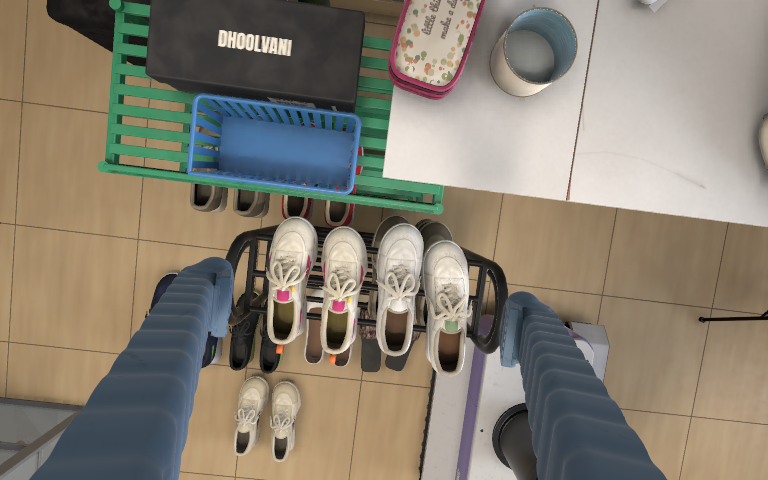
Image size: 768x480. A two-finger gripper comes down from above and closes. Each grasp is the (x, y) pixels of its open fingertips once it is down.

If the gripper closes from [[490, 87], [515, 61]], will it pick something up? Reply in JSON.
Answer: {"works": true}

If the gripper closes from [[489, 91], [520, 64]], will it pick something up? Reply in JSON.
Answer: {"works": true}

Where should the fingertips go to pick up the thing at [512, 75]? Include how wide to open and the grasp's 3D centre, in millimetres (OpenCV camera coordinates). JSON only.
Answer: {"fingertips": [[492, 90], [519, 68]], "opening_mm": 42, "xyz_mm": [147, -193, 504]}

